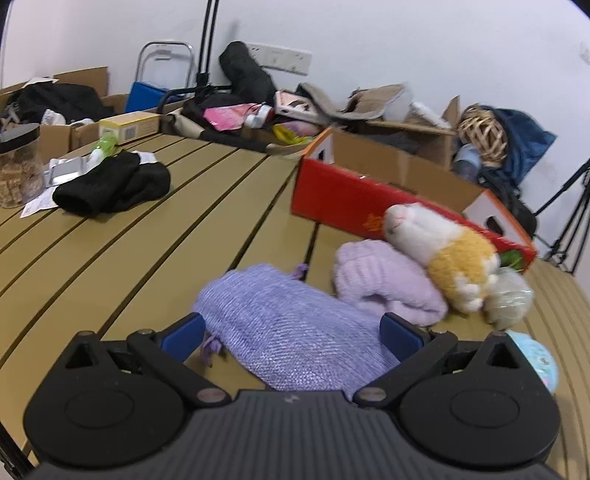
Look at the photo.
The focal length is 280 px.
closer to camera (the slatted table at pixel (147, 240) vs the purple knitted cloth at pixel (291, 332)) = The purple knitted cloth.
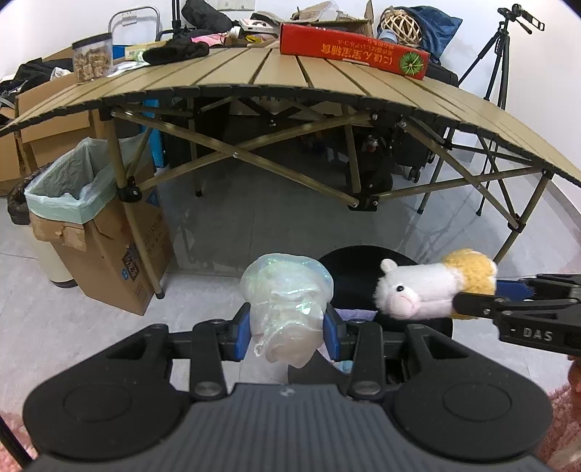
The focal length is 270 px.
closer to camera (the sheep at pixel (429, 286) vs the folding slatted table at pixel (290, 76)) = The sheep.
